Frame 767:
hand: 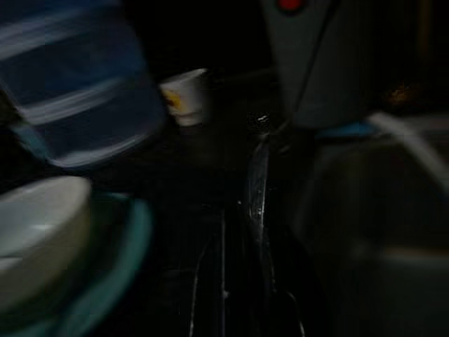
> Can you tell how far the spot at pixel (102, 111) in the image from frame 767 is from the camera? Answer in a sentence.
I'd say 0.461 m.
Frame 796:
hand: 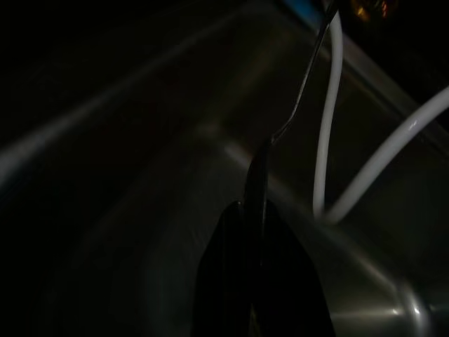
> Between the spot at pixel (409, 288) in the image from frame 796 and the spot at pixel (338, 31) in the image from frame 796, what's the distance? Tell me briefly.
roughly 0.373 m
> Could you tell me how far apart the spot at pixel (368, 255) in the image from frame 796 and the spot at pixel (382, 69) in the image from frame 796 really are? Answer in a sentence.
They're about 0.261 m apart.
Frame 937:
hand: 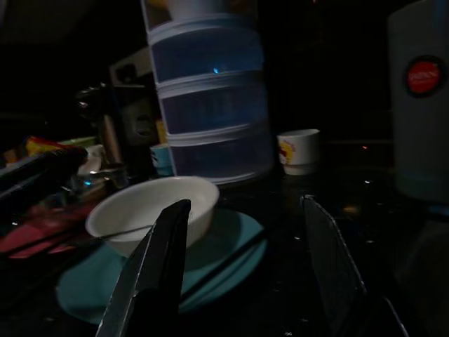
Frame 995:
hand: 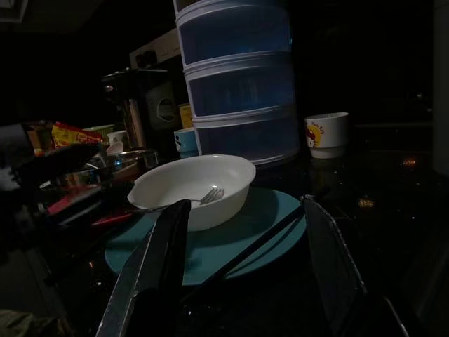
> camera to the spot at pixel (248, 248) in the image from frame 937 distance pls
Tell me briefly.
Roughly 0.287 m.
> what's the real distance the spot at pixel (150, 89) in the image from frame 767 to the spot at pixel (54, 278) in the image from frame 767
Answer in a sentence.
I get 0.378 m.
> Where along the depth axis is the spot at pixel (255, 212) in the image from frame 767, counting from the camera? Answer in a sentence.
It's roughly 0.089 m from the lens.
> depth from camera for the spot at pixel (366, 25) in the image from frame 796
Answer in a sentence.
Its depth is about 0.285 m.
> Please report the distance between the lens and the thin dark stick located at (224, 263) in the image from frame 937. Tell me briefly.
Looks like 0.274 m.
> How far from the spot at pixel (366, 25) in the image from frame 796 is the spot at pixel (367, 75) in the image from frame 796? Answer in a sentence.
My estimate is 0.050 m.
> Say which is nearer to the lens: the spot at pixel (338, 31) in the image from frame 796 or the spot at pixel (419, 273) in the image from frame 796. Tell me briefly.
the spot at pixel (338, 31) in the image from frame 796
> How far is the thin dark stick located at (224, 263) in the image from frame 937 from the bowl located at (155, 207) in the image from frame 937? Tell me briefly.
Straight line: 0.162 m.
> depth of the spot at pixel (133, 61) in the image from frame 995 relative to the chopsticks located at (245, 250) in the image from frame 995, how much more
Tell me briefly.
Something like 0.940 m.
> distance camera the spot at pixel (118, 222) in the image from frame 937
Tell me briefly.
Roughly 0.359 m.
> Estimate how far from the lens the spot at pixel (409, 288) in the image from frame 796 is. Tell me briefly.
Roughly 0.407 m from the viewpoint.
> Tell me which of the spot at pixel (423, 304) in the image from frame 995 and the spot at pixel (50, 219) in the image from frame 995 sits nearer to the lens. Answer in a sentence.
The spot at pixel (423, 304) in the image from frame 995 is closest.
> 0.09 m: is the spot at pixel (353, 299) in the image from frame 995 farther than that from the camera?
No
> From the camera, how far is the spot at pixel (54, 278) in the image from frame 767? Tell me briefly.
Roughly 0.220 m from the viewpoint.
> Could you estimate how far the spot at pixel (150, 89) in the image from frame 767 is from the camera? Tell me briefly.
Roughly 0.522 m.
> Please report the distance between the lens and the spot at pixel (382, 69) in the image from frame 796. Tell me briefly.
Depth: 0.291 m.
